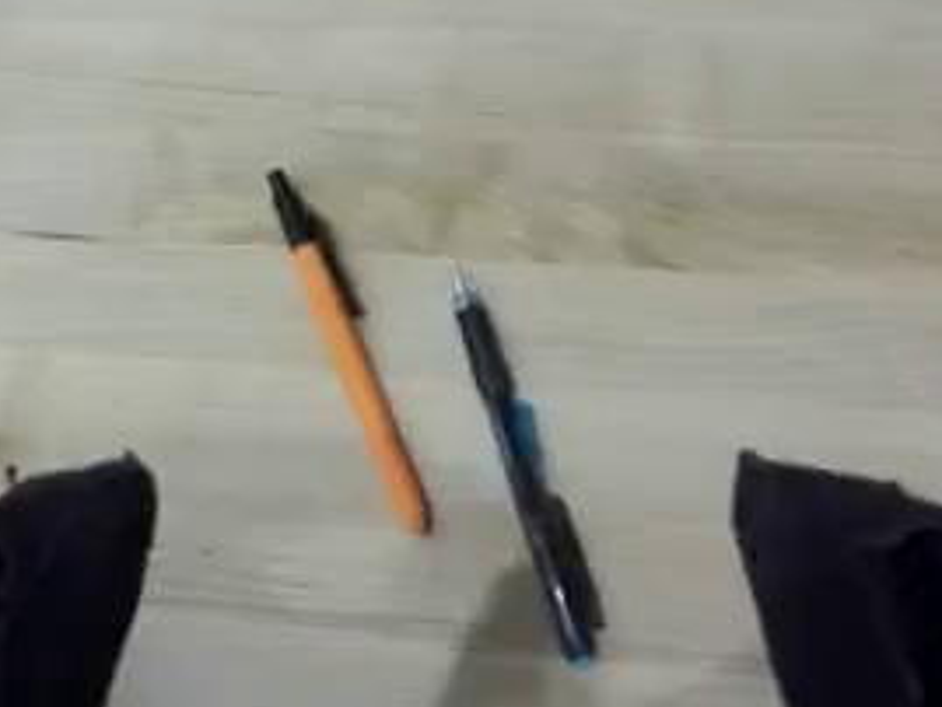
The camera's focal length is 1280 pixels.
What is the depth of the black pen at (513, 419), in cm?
44.4
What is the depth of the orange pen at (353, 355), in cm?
47.9
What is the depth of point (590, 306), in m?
0.453
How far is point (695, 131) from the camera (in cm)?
46.2
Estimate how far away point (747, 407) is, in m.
0.436
